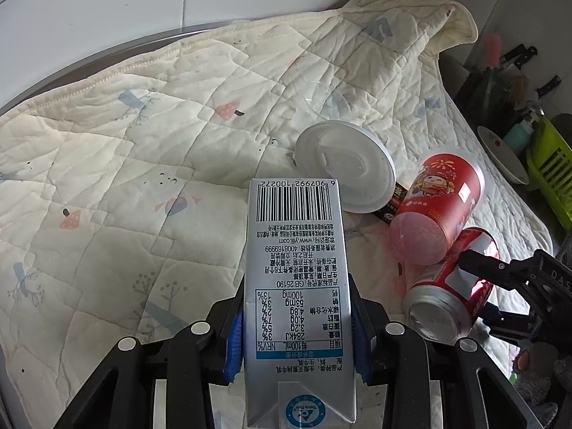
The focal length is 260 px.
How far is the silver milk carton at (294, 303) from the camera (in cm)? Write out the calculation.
Physical size ~ 4.0 cm
Edges: (243, 304), (350, 303)
Size in the image = sqrt((350 - 243)**2 + (304 - 303)**2) = 107 px
Depth = focal length * physical size / size in the image = 260 * 4.0 / 107 = 9.7 cm
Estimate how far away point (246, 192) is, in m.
0.234
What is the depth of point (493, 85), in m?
0.484
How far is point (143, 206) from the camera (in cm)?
19.8
